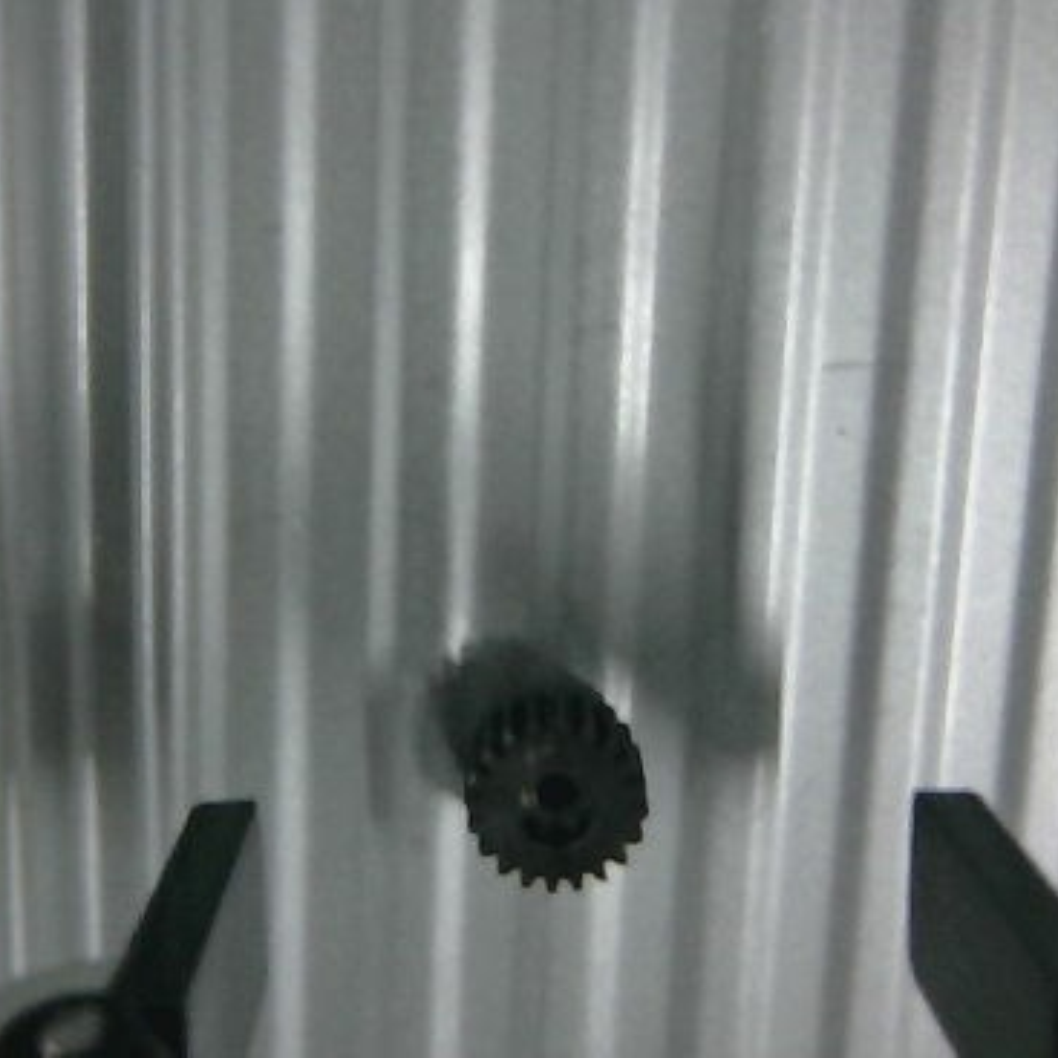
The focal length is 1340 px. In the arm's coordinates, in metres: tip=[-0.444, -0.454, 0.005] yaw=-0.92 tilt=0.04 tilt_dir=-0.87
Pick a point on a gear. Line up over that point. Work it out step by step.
Gear: pixel (554, 791)
Spot straight below the gripper: (580, 848)
Error right in the picture ≈ -0.003 m
Error up in the picture ≈ 0.006 m
Picture right, in the arm's axes = (cos(yaw), sin(yaw)) = (cos(-0.92), sin(-0.92)) = (0.606, -0.796)
Picture up, in the arm's axes = (-sin(yaw), cos(yaw)) = (0.796, 0.606)
Move = error right × picture right + error up × picture up = -0.003 × (0.606, -0.796) + 0.006 × (0.796, 0.606) = (0.003, 0.006) m
New position = tip + move = (-0.444, -0.454) + (0.003, 0.006) = (-0.441, -0.448) m
Distance to move = √(0.003² + 0.006²) = 0.007 m
Lined up to begin with (within 0.02 m)? 0.007 < 0.02, so yes
